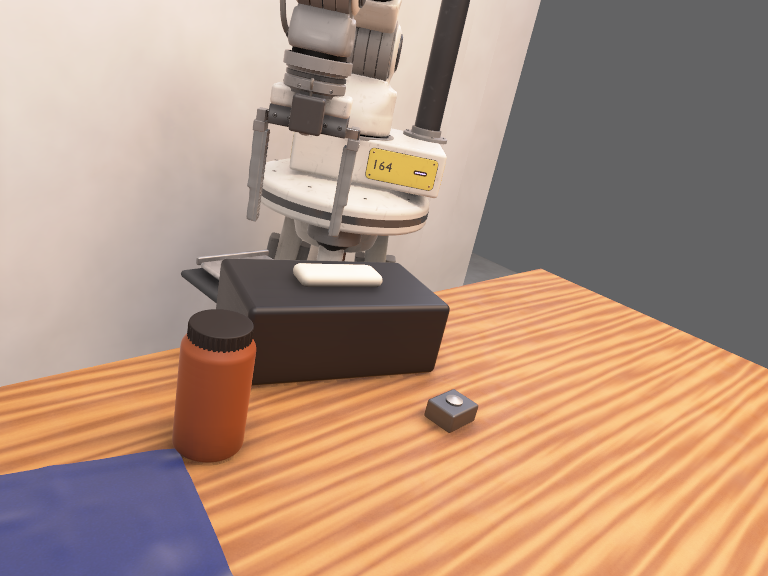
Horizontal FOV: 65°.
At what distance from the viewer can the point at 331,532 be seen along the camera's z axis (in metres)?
0.508

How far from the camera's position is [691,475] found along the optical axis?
700 millimetres

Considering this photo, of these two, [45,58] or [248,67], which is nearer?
[45,58]

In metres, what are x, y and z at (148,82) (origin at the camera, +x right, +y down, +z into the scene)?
(-0.458, -0.400, 1.175)

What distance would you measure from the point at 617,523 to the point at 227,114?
1110 millimetres

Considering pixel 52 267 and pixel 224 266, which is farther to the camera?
pixel 52 267

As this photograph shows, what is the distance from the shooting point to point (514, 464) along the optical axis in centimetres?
64.9

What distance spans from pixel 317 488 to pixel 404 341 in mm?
244

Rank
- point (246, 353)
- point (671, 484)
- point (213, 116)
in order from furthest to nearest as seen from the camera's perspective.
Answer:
point (213, 116), point (671, 484), point (246, 353)

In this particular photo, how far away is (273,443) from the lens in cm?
60.0

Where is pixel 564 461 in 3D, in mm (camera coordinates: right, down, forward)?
(201, 194, 674)

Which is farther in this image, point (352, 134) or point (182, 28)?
point (182, 28)

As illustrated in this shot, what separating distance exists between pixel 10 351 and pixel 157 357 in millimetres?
690

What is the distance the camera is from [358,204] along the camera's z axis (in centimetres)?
102.3

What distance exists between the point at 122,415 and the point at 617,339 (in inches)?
31.55

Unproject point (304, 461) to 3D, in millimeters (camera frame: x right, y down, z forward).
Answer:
(-77, 168, 584)

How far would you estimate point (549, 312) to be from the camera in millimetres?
1099

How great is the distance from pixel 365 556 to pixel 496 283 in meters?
0.769

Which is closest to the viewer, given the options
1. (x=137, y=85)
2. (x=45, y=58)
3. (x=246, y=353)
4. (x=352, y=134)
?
(x=246, y=353)

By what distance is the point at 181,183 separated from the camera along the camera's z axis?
131.1cm

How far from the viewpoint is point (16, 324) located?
3.882ft

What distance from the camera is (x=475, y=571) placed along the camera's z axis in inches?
19.73

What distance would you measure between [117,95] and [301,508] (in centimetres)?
93.8
